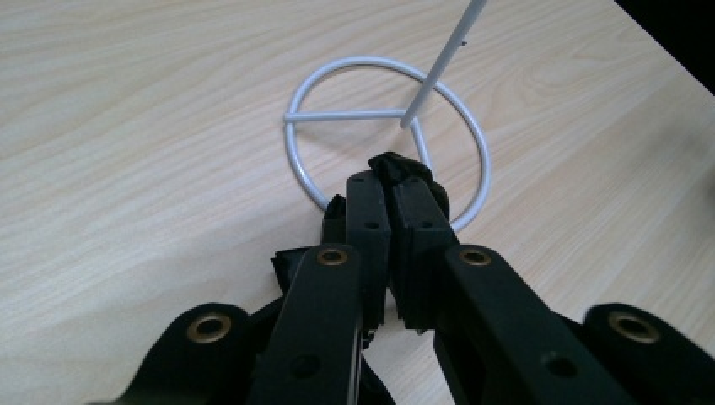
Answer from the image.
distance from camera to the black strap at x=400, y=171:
12 cm
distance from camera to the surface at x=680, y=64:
40 cm
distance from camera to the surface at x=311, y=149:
22 cm
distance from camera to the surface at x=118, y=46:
21 cm
